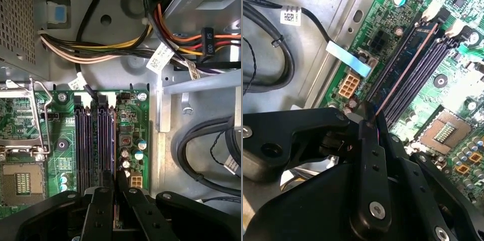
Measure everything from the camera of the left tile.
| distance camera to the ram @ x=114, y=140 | 16.4 cm |
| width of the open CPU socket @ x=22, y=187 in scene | 4.0 cm |
